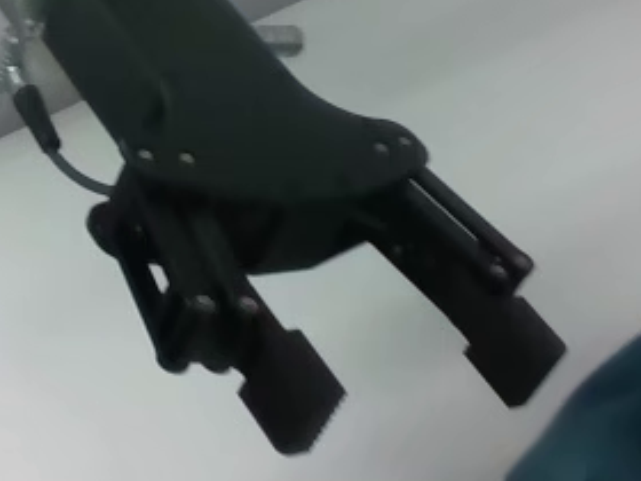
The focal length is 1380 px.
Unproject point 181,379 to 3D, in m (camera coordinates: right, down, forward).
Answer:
(-0.051, 0.052, 0.517)

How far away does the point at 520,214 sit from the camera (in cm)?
53.3

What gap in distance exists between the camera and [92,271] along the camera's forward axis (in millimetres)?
610

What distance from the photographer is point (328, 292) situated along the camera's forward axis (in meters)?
0.532

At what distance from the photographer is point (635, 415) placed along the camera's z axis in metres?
0.369

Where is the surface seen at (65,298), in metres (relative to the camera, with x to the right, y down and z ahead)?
(-0.111, 0.026, 0.597)

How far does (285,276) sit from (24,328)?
0.121 meters

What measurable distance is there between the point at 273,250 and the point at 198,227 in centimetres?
2.3

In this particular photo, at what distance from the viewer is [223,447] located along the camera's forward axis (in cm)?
47.5

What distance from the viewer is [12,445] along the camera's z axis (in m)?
0.517

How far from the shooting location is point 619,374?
380mm

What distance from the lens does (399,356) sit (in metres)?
0.485

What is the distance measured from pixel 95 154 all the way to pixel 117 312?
165 mm

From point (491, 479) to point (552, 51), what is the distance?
0.888ft

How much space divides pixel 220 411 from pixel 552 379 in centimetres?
11.7

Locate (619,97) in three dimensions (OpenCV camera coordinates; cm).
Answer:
(12.1, -5.9, 58.2)

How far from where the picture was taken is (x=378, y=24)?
730mm
